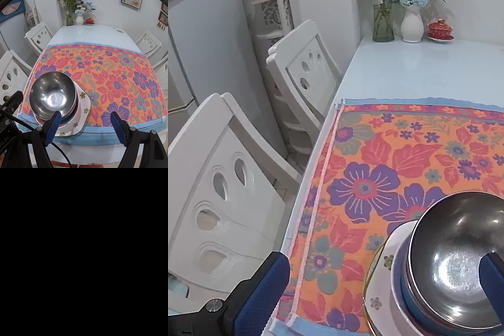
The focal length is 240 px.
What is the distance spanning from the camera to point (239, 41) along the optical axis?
3.200 feet

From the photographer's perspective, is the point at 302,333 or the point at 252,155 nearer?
the point at 302,333

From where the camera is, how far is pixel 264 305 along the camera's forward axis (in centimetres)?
8.6

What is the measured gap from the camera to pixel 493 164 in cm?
36.2

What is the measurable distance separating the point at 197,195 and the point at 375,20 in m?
0.900

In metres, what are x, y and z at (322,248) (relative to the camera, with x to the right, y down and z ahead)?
(-0.021, 0.107, 0.315)

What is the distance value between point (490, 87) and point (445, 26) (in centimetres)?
42.9

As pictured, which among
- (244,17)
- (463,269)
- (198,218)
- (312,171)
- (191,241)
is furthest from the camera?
(244,17)

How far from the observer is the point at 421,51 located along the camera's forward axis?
0.783 m

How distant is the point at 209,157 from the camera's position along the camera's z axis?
357mm

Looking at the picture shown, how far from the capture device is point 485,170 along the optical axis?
358 millimetres

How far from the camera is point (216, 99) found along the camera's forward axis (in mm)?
380

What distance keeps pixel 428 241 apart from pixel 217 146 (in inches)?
13.93

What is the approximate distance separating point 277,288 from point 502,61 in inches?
39.49

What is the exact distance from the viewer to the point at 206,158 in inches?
13.65

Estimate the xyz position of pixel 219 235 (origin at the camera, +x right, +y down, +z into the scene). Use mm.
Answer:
(-186, 100, 340)

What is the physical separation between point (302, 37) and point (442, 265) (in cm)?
68.4

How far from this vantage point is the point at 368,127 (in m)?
0.479

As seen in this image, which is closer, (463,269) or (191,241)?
(463,269)

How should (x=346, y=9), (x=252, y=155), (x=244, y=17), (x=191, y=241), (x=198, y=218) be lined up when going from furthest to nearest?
(x=244, y=17) → (x=346, y=9) → (x=252, y=155) → (x=198, y=218) → (x=191, y=241)

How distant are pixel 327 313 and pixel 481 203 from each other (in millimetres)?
210

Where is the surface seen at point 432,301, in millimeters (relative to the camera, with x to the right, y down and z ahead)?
(67, 96, 147)
